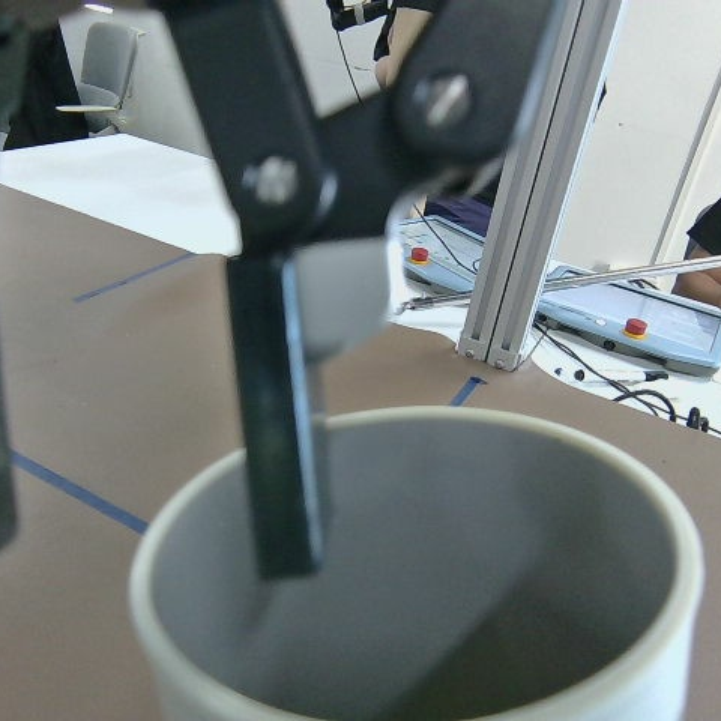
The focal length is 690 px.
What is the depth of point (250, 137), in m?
0.089
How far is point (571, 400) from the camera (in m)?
0.687
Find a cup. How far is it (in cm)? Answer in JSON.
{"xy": [509, 577], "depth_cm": 14.2}
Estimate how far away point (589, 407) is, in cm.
68.0
